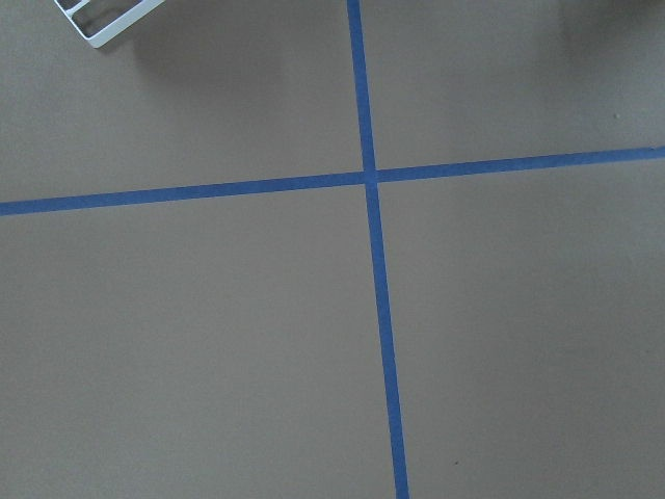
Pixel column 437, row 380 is 0.0 cm above the table.
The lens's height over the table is 37.1 cm.
